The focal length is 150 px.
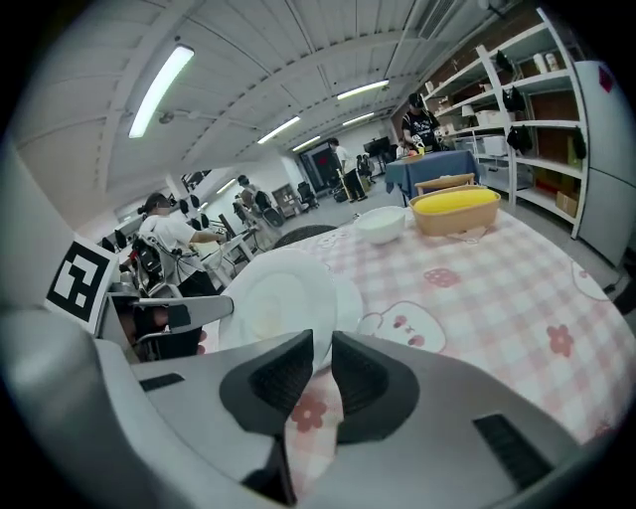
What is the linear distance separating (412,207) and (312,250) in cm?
25.4

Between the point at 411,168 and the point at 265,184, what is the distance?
5140 mm

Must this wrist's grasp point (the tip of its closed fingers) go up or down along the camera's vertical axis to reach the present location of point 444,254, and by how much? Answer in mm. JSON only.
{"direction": "up", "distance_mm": 56}

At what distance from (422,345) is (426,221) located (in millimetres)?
198

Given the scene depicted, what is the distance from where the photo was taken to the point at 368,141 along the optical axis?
4.93 meters

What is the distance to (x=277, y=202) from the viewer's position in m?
5.20

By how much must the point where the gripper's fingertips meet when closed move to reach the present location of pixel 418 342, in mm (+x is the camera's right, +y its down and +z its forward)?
(100, 28, 11)

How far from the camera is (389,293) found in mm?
181

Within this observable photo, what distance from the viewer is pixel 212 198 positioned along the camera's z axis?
4.62m

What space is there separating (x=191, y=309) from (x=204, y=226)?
3140mm

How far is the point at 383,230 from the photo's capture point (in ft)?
0.78

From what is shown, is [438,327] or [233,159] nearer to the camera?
[438,327]

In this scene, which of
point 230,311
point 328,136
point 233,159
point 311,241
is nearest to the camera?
point 230,311

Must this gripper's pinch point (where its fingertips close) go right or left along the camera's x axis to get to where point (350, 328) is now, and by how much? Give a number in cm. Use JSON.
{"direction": "right", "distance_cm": 3.9}

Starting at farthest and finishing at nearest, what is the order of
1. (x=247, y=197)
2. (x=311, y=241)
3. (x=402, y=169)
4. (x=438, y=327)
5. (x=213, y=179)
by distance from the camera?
1. (x=213, y=179)
2. (x=247, y=197)
3. (x=402, y=169)
4. (x=311, y=241)
5. (x=438, y=327)

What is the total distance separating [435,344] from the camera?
107mm

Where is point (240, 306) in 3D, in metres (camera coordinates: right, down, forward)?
(-0.092, 0.056, 0.155)

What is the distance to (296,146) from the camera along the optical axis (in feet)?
15.90

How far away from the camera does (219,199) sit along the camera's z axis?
15.415 feet

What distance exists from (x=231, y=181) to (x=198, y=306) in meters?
6.06

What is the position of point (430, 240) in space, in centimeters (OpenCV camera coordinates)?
(18.9, -3.0, 22.6)

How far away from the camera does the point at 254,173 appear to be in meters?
4.66

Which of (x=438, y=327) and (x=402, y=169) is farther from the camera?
(x=402, y=169)

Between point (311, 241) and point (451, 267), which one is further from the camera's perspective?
point (311, 241)

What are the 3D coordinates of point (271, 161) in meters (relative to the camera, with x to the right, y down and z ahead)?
(-1.725, -3.325, 4.565)

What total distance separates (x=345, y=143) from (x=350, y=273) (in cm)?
654.2

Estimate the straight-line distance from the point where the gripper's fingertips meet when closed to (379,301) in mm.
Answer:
107
